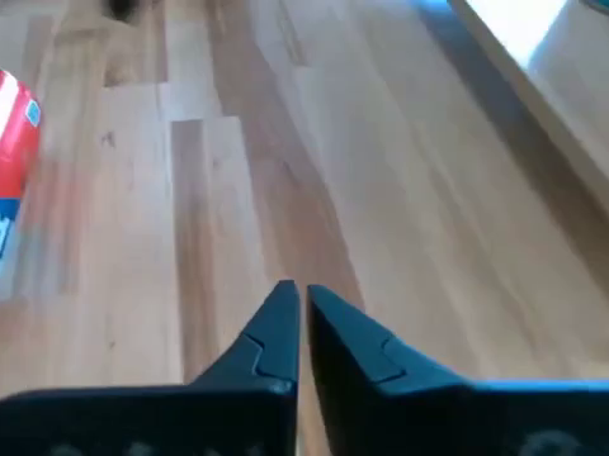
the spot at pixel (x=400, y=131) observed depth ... 273 mm.
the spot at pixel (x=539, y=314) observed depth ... 210 mm.
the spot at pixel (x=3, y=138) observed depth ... 173 mm.
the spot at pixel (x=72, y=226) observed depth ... 207 mm.
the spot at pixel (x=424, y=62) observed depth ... 318 mm.
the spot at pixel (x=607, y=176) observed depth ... 204 mm.
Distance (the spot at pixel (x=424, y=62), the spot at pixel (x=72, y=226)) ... 270 mm.
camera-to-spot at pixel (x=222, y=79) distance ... 285 mm.
